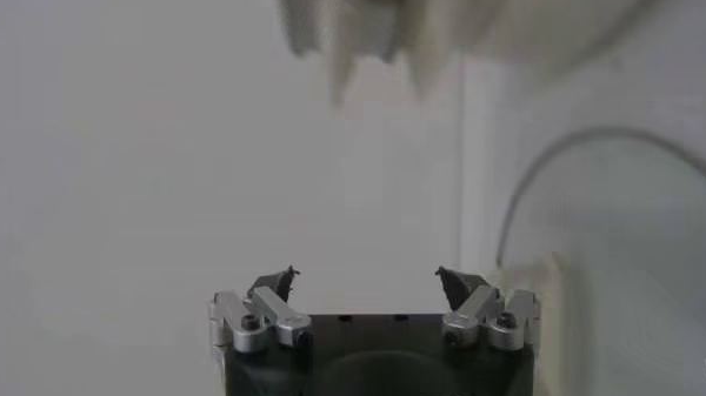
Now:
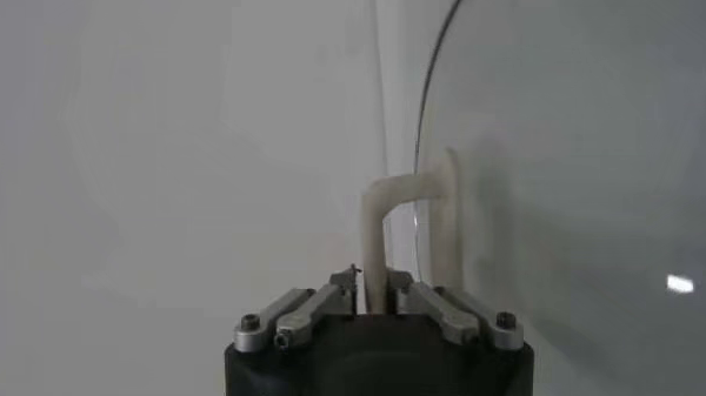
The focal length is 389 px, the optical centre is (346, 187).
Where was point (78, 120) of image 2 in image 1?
[222, 181]
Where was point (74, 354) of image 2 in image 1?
[184, 371]
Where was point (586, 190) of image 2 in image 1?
[636, 276]
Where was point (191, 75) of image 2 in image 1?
[309, 155]
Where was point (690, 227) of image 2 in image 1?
[698, 302]
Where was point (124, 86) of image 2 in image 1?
[260, 159]
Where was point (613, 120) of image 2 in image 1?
[652, 237]
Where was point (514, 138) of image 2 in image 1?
[584, 237]
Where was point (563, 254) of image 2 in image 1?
[619, 317]
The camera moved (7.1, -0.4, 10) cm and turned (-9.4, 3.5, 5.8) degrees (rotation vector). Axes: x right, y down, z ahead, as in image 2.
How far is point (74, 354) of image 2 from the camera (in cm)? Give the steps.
In image 1: (184, 371)
Lens distortion: small
With the camera's turn undone = (184, 371) rotated by (9.4, -3.5, -5.8) degrees = (183, 317)
Parallax in x = 183 - 74 = 109 px
Pixels from centre = 183 - 346 = -163 px
Depth = (focal length * move right - pixels from centre * move ahead) / parallax = (389 * 7.1 - (-163) * 10) / 109 = (2761.9 - (-1630)) / 109 = 4391.9 / 109 = 40.3 cm
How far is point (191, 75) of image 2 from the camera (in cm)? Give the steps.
In image 1: (309, 155)
Lens distortion: small
With the camera's turn undone = (309, 155) rotated by (9.4, -3.5, -5.8) degrees = (277, 94)
Parallax in x = 277 - 191 = 86 px
Pixels from centre = 277 - 346 = -69 px
Depth = (focal length * move right - pixels from centre * move ahead) / parallax = (389 * 7.1 - (-69) * 10) / 86 = (2761.9 - (-690)) / 86 = 3451.9 / 86 = 40.1 cm
